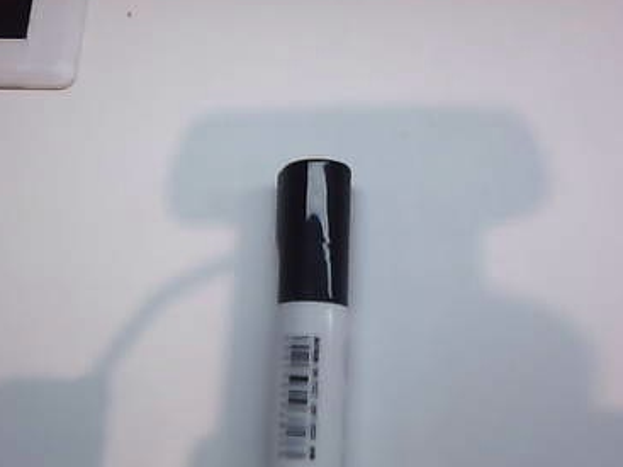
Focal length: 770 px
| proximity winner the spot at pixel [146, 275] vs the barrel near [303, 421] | the barrel near [303, 421] |
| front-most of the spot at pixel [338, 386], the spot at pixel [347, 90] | the spot at pixel [338, 386] |
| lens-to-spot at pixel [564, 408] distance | 16.4 centimetres |
